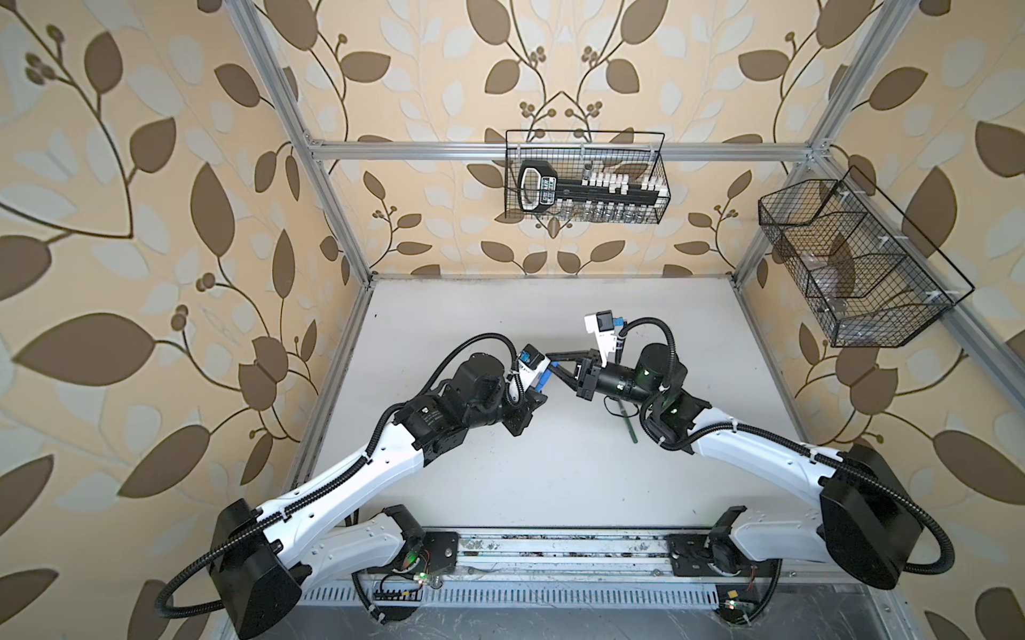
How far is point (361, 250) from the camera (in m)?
1.20
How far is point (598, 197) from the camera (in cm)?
85.0
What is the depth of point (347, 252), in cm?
116.7
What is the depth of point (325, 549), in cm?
51.3
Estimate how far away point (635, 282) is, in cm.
121.9
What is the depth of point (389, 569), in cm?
63.4
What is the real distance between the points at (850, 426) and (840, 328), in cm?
33.4
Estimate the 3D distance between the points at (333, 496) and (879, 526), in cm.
59.2
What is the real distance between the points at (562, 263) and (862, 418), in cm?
80.7
